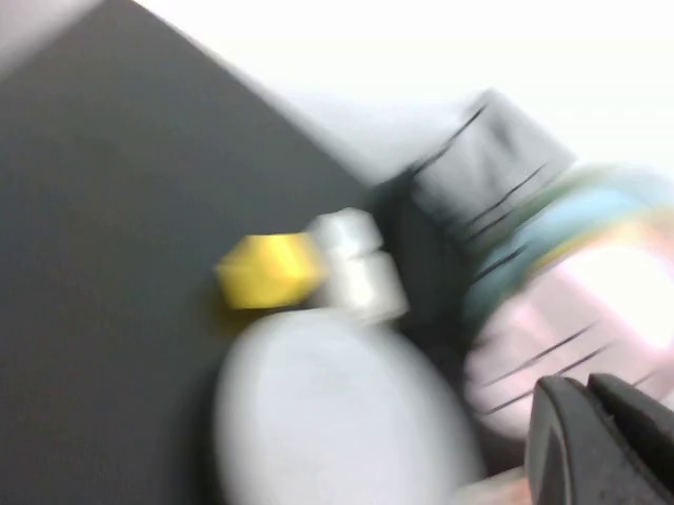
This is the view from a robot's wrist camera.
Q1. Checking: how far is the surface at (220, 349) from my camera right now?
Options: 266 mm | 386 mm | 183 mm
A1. 386 mm

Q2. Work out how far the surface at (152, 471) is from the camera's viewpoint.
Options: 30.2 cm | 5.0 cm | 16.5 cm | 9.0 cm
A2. 30.2 cm

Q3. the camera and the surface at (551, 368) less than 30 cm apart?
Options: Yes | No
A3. No

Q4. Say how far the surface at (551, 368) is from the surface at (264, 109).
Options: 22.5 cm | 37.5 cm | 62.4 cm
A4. 37.5 cm

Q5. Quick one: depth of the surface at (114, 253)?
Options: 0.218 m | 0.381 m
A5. 0.381 m

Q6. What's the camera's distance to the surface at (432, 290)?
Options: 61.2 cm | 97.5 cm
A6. 61.2 cm

